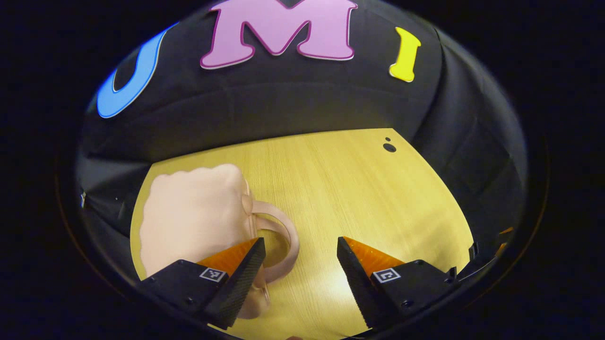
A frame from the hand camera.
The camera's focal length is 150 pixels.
The distance from the camera to the yellow wood-grain table @ (359,189) is 38.8 centimetres.
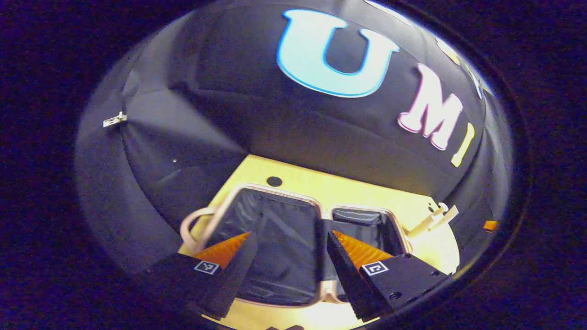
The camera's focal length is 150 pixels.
The distance from the camera to the table @ (367,192) is 56.2 centimetres.
